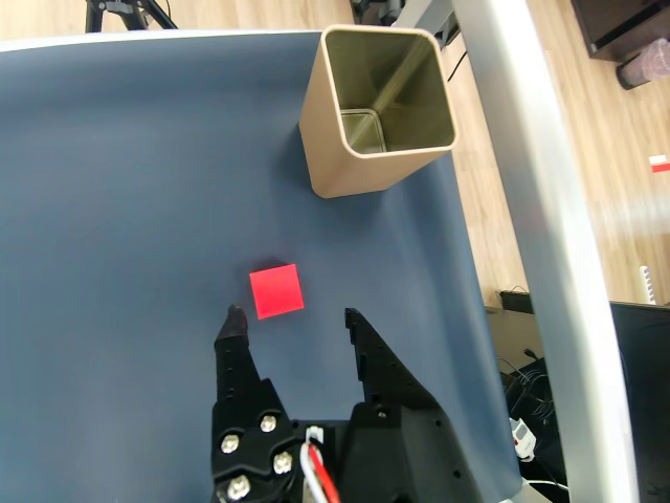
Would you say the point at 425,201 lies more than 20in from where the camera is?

No

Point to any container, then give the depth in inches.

376,115, 8.7in

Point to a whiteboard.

Not in view

